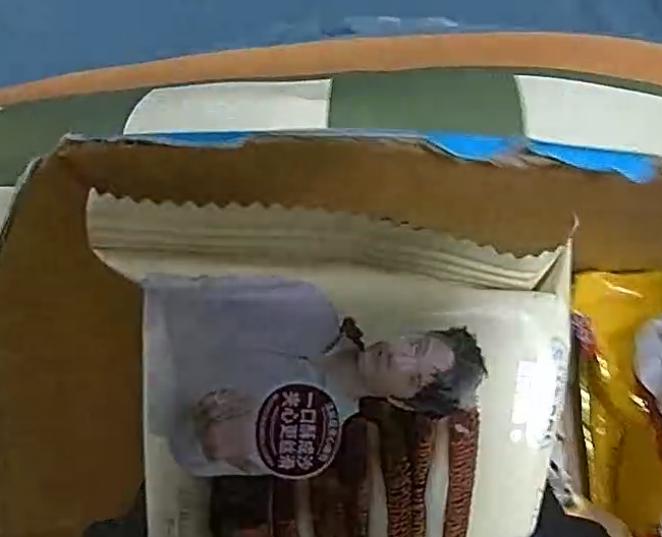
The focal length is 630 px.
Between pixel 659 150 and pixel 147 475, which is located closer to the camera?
pixel 147 475

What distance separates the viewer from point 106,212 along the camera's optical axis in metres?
0.09

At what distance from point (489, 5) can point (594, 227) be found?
1.790 feet

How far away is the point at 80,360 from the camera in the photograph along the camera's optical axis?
152mm

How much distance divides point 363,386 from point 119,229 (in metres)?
0.04

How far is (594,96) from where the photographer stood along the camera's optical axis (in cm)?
24.4

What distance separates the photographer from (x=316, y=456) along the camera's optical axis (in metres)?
0.09

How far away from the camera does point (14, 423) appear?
12.6cm

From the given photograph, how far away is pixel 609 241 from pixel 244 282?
5.01 inches

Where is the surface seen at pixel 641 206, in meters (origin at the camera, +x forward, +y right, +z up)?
(0.142, 0.077, 0.016)

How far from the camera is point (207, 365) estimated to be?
0.274 ft

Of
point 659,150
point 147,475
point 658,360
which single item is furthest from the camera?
point 659,150

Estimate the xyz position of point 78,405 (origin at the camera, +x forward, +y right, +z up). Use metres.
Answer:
(0.153, -0.066, -0.035)

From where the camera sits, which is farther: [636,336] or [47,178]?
[636,336]

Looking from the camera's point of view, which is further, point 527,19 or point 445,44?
point 527,19

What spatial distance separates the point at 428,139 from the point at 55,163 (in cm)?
8.0

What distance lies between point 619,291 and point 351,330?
14.9 cm

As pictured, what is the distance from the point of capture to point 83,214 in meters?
0.14

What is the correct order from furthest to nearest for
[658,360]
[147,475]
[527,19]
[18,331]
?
1. [527,19]
2. [658,360]
3. [18,331]
4. [147,475]

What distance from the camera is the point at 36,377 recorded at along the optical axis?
0.13 m

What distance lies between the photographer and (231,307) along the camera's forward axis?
0.275 feet

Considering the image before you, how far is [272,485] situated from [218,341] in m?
0.02

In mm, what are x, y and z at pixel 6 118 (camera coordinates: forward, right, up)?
(242, -141, 66)
